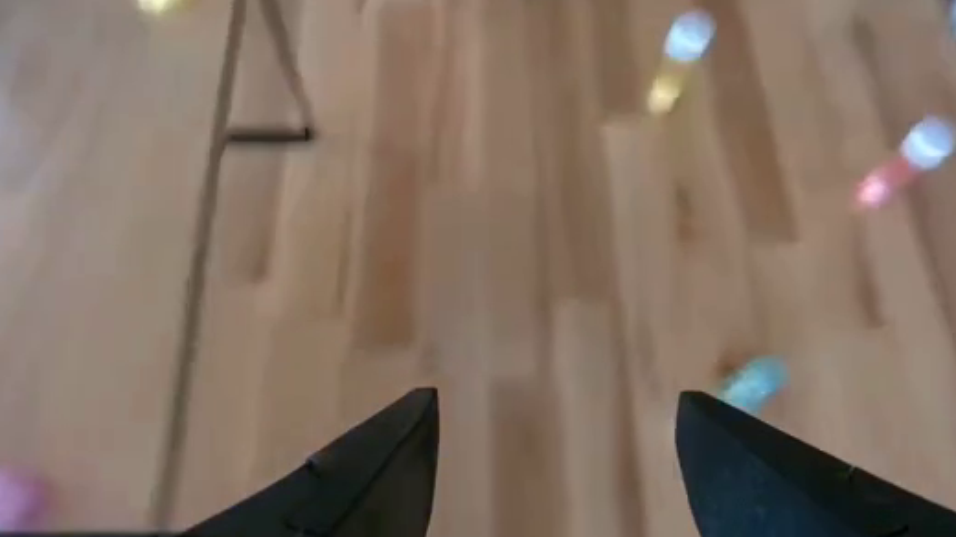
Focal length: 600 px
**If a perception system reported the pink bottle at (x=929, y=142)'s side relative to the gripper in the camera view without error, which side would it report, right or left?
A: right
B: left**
A

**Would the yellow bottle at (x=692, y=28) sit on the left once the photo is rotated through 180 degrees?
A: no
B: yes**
B

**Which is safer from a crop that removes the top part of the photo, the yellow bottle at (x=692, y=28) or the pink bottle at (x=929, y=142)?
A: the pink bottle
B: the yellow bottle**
A

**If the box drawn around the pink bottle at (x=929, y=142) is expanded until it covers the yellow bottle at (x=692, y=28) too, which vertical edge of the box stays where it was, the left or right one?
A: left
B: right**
B

